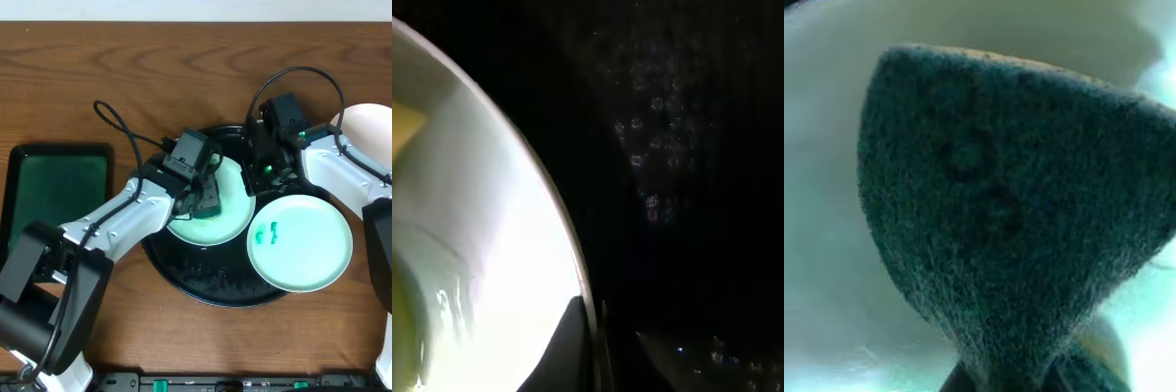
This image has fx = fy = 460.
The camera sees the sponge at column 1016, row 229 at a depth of 7.4 cm.
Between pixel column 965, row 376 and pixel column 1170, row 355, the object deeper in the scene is pixel column 1170, row 355.
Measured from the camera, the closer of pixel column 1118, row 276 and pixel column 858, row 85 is pixel column 1118, row 276.
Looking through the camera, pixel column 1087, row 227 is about 7.4 cm away.
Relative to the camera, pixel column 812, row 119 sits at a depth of 10.1 cm.
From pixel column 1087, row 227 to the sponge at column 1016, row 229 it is 1.1 cm.
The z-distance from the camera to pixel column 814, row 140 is 10.3 cm.
